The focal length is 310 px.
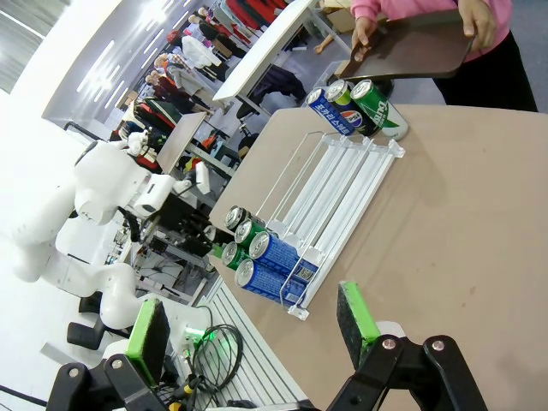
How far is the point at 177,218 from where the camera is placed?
58.0cm

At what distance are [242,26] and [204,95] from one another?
4.329ft

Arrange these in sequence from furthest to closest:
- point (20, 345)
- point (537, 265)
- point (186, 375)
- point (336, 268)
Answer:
point (20, 345), point (186, 375), point (336, 268), point (537, 265)

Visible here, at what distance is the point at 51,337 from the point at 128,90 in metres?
3.786

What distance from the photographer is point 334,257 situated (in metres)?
0.572

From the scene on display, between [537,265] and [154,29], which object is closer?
[537,265]

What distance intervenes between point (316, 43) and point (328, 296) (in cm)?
416.1

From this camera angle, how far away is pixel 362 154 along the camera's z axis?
64.8 cm

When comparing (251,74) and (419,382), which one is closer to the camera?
(419,382)

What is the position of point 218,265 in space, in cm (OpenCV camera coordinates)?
(-16.9, 16.0, 92.2)

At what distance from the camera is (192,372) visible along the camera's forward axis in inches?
37.22

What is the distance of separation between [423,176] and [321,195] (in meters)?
0.245

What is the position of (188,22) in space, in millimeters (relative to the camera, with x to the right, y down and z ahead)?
(-1416, -3131, 4333)

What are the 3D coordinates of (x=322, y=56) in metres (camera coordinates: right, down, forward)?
(0.579, -1.892, 3.434)

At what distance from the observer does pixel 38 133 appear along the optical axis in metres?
3.287

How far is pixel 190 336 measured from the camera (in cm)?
100.2

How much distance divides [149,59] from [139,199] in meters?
4.868

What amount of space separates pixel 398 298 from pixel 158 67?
5.148 metres

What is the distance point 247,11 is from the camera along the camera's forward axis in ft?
12.538

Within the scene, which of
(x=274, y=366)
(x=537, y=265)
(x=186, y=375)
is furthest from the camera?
(x=186, y=375)

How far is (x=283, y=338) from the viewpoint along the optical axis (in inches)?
22.66

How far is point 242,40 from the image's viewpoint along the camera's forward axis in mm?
4450
